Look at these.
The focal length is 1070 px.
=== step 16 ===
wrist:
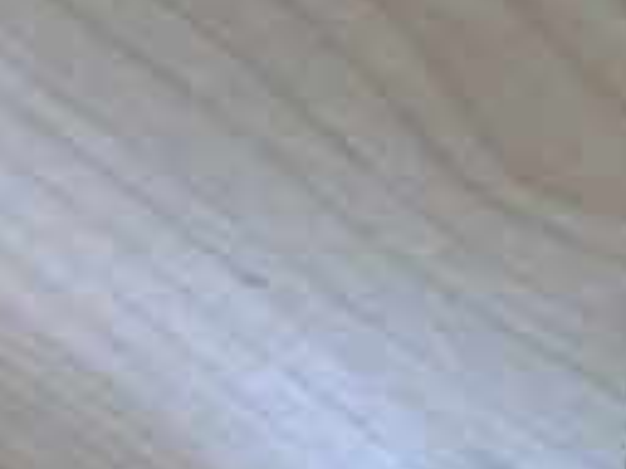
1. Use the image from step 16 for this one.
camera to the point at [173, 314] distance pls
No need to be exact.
5 inches
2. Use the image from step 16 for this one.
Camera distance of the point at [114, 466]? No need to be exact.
5 inches
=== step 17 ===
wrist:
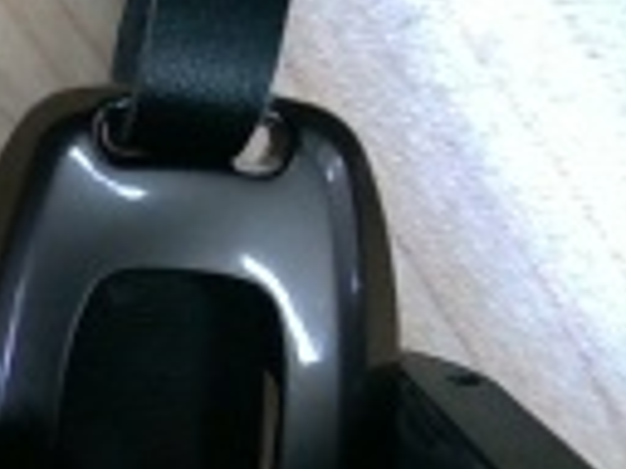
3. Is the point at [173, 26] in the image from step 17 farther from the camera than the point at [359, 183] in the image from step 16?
nope
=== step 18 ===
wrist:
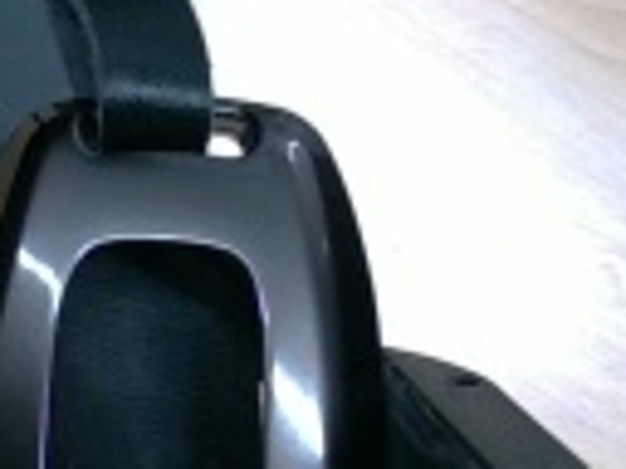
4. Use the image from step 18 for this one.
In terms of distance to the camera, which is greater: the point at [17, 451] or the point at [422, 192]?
the point at [422, 192]
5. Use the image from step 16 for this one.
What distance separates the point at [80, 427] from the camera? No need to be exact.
5 inches
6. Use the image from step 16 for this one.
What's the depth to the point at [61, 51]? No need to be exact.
5 inches
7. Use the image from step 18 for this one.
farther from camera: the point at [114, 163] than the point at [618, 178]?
nope
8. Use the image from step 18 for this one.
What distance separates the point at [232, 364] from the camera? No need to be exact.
3 inches
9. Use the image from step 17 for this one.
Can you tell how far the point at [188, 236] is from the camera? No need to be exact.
3 inches
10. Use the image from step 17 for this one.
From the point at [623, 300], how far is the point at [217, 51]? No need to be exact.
3 inches
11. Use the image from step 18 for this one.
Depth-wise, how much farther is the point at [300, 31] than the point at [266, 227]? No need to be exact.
10 inches
